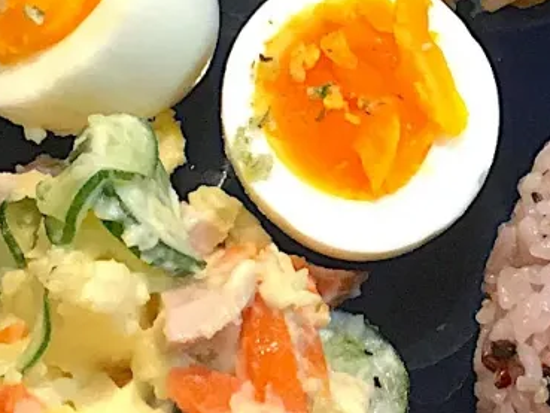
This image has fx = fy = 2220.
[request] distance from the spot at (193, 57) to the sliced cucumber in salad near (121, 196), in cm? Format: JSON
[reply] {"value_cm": 5.1}
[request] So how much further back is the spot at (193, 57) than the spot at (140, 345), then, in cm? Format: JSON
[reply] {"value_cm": 5.0}
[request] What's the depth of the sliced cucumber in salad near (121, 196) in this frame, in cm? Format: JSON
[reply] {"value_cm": 32.3}
